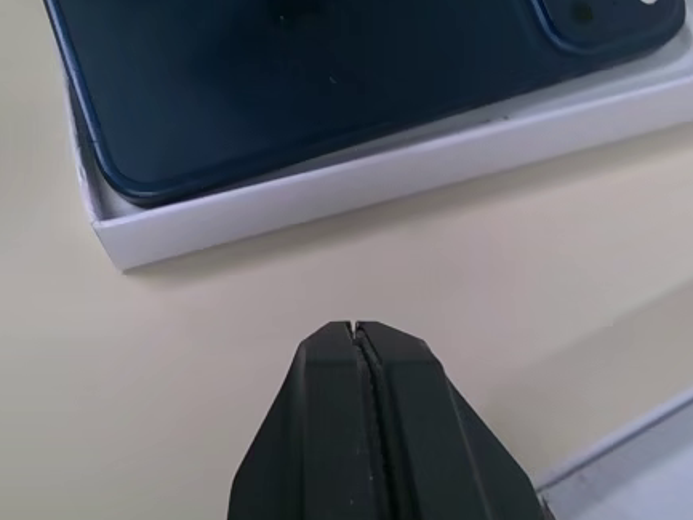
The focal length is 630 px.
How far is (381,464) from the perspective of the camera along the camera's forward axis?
0.211ft

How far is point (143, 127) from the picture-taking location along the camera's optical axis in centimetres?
14.6

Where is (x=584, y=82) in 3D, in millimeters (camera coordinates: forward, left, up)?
(175, -63, 47)

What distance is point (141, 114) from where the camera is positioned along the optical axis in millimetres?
147

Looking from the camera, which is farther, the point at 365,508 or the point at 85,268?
the point at 85,268

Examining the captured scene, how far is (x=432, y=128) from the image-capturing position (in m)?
0.160

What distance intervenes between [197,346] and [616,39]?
13.2 centimetres

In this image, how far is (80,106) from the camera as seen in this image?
0.481 ft

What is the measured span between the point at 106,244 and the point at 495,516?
0.107 m

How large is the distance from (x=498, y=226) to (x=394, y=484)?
10.5cm

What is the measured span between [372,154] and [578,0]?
0.233ft

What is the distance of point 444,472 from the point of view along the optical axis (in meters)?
0.062

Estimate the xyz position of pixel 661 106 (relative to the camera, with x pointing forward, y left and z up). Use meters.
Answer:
(0.168, -0.080, 0.039)

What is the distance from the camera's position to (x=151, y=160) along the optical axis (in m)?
0.143

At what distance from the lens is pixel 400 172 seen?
15.2 centimetres

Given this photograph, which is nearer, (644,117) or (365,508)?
(365,508)

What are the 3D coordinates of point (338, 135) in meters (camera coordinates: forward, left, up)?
(0.151, 0.002, 0.029)

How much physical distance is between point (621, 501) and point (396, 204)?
0.266ft

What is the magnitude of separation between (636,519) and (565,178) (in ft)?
0.271

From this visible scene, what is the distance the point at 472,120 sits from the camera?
0.164 m
